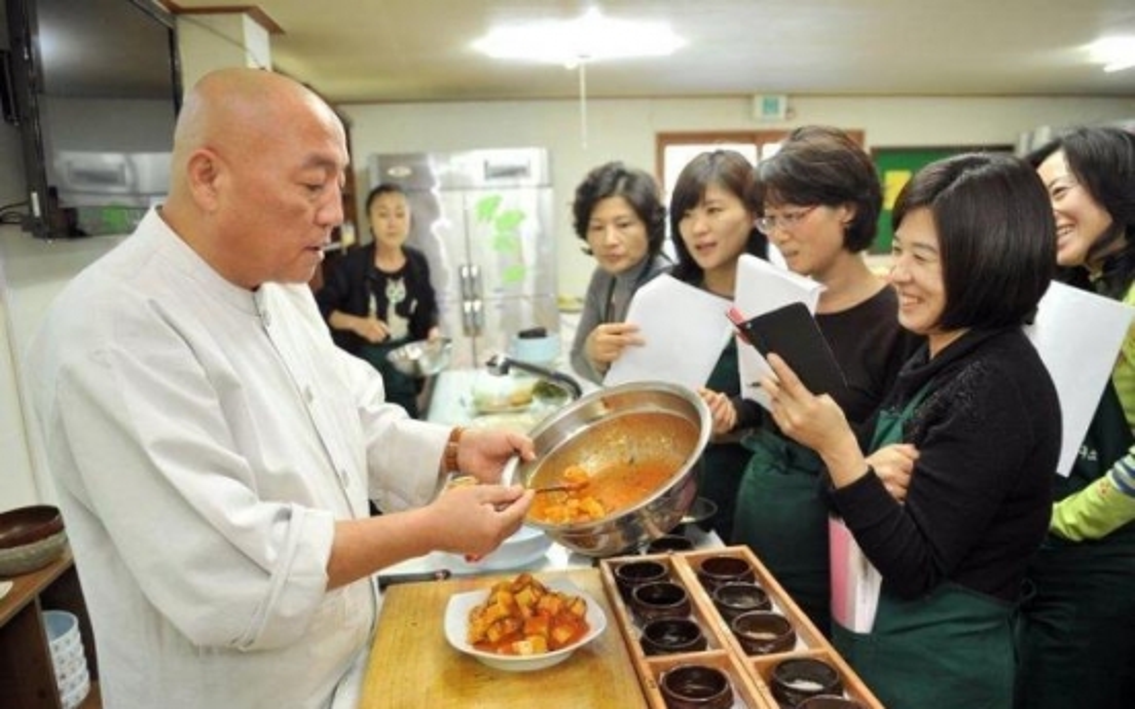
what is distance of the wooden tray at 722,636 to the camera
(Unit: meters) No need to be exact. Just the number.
1.4
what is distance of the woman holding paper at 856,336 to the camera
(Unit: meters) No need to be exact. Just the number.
1.8
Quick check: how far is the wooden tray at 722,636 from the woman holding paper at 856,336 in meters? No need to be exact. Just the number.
0.7
